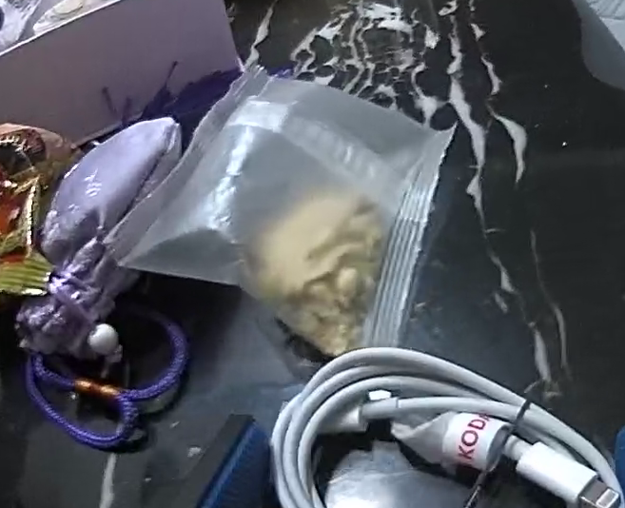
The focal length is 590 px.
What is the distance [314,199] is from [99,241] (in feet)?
0.195

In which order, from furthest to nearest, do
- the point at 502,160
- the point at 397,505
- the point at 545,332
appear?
the point at 502,160 → the point at 545,332 → the point at 397,505

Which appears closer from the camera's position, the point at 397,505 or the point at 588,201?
the point at 397,505

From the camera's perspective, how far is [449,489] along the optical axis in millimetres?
116

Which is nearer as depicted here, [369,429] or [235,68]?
[369,429]

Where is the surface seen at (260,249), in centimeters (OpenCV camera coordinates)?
(-1.3, -0.1, 14.9)

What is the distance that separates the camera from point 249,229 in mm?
149

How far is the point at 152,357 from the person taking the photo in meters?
0.162

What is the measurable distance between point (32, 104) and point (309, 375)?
0.189 metres

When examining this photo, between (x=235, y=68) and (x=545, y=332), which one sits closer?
(x=545, y=332)

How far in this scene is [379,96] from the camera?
0.767 ft

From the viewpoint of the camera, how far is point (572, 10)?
0.882ft

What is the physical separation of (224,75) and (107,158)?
0.122 metres

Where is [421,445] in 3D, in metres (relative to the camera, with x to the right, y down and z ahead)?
(0.022, 0.041, 0.119)

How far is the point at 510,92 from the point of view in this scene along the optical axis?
21.8cm

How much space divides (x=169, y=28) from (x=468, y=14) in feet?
0.493

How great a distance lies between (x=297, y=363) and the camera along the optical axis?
14.9 cm

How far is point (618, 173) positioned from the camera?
174 mm

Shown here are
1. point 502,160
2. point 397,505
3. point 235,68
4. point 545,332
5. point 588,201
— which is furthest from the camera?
point 235,68

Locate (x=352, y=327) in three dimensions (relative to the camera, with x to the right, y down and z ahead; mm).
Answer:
(10, 18, 143)

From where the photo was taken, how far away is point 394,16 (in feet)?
0.952

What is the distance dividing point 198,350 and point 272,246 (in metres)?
0.037

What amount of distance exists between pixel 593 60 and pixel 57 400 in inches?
9.72
